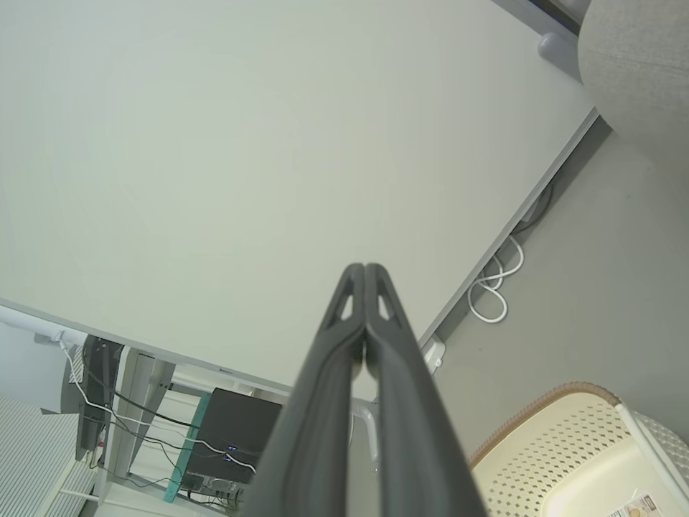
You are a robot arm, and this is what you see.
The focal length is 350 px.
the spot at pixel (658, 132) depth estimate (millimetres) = 255
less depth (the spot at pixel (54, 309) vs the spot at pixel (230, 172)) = spot at pixel (230, 172)
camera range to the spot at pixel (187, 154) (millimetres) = 647
